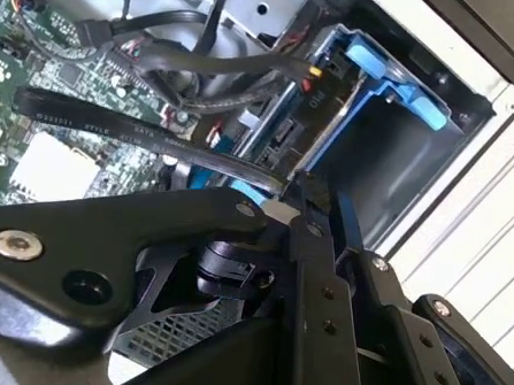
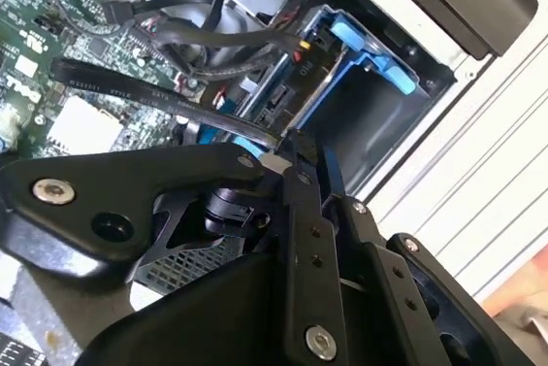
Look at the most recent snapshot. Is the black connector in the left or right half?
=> Left
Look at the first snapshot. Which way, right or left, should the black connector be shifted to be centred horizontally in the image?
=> Right
